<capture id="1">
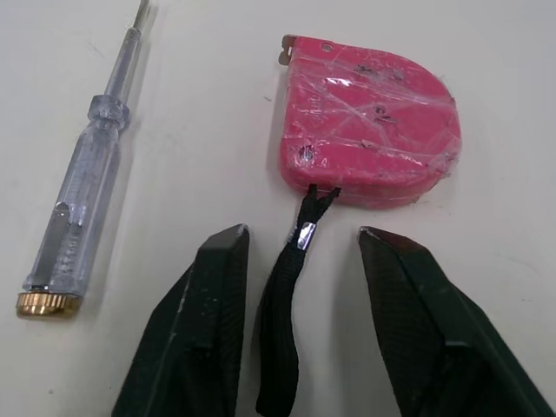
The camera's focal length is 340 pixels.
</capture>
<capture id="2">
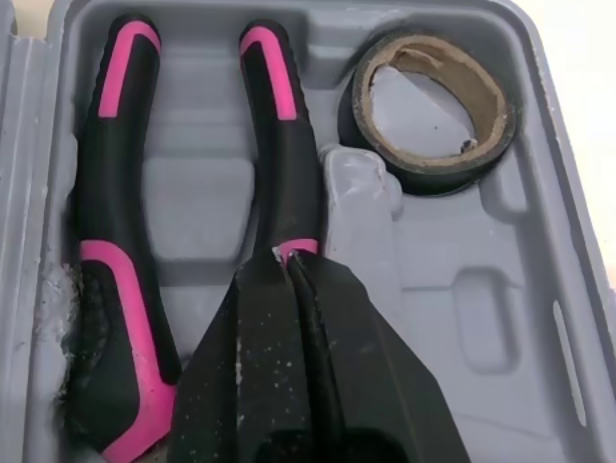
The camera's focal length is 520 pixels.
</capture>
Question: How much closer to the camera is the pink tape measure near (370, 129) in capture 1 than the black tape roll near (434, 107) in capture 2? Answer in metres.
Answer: 0.024 m.

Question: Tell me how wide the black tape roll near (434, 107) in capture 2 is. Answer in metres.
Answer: 0.039 m.

